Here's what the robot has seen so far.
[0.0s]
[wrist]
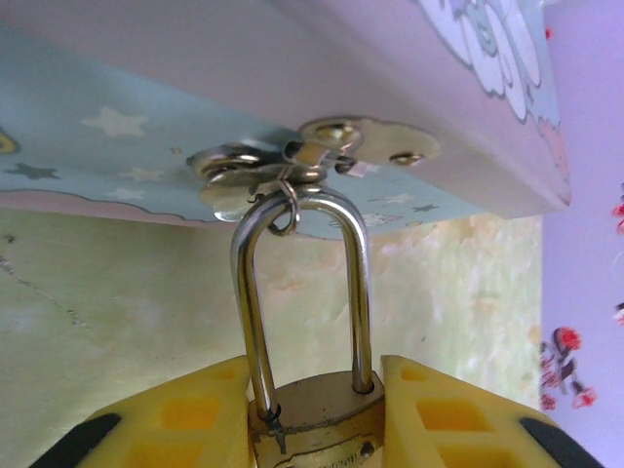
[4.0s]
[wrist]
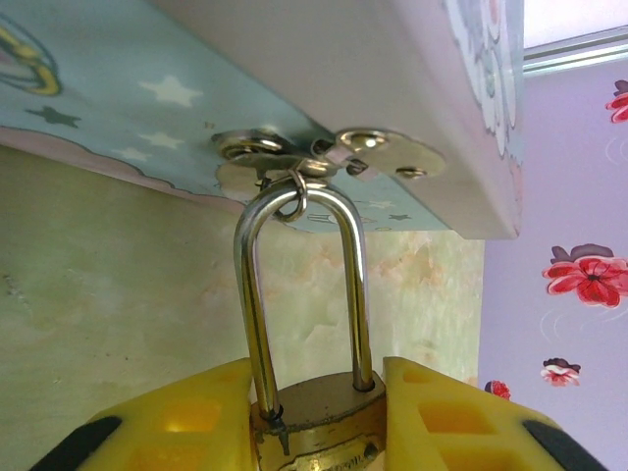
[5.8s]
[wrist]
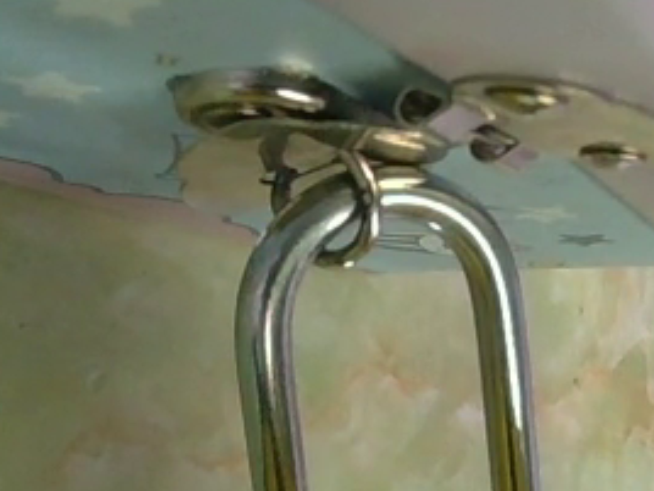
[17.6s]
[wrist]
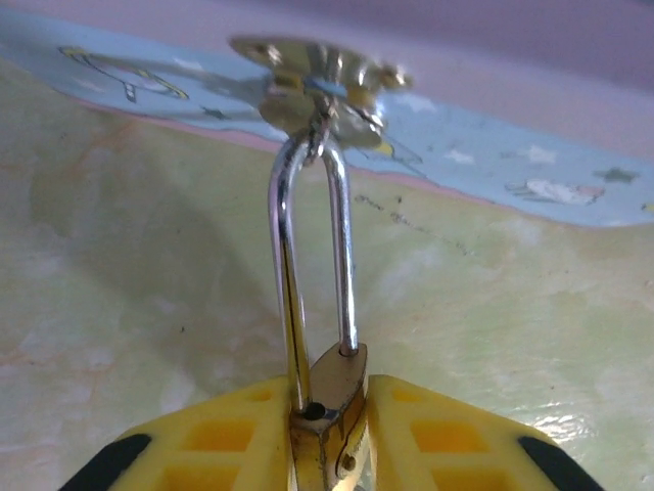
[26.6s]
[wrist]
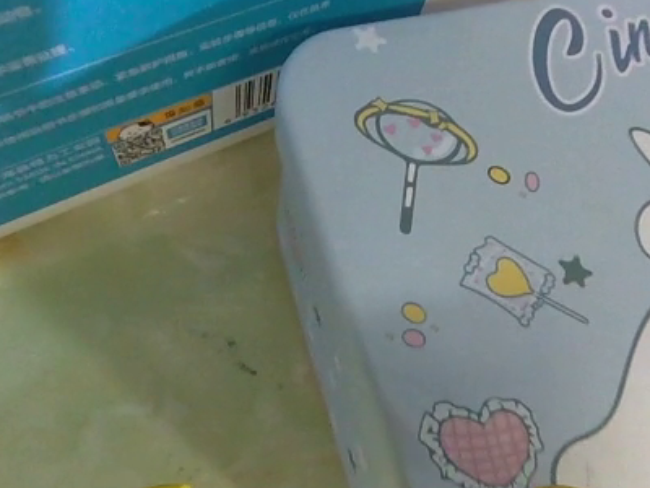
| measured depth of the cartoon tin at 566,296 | 10.8 cm |
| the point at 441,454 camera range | 9.7 cm |
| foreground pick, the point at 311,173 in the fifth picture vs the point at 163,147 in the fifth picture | The point at 311,173 in the fifth picture |
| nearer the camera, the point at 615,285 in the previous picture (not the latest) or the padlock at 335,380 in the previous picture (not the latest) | The padlock at 335,380 in the previous picture (not the latest) |
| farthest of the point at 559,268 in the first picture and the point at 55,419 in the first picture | The point at 559,268 in the first picture |
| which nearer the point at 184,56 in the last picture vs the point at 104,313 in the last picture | The point at 184,56 in the last picture |
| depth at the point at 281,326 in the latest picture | 17.7 cm |
